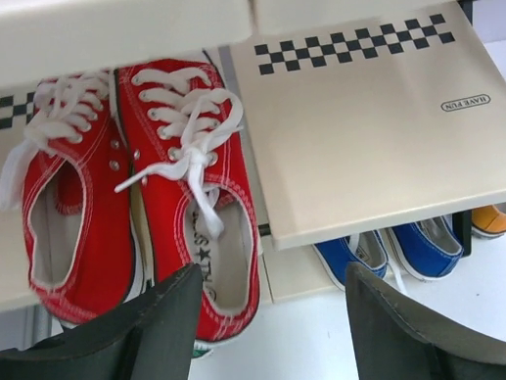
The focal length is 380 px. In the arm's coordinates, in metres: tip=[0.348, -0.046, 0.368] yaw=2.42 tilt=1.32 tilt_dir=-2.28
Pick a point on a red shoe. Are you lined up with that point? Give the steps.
Red shoe: at (95, 230)
Where the gripper would land if lowered straight down: (284, 364)
Gap right in the image ≈ -0.101 m
Gap up in the image ≈ 0.040 m
Image right, in the arm's axes = (cos(yaw), sin(yaw)) = (cos(2.42), sin(2.42)) = (-0.751, 0.661)
Image up, in the arm's axes = (-sin(yaw), cos(yaw)) = (-0.661, -0.751)
Move = gap right × image right + gap up × image up = -0.101 × (-0.751, 0.661) + 0.040 × (-0.661, -0.751) = (0.049, -0.097) m
New position = tip + move = (0.348, -0.046) + (0.049, -0.097) = (0.397, -0.143) m
Length of the move = √(0.049² + (-0.097)²) = 0.109 m
Lined up (within 0.02 m)? 0.109 ≥ 0.02, so no
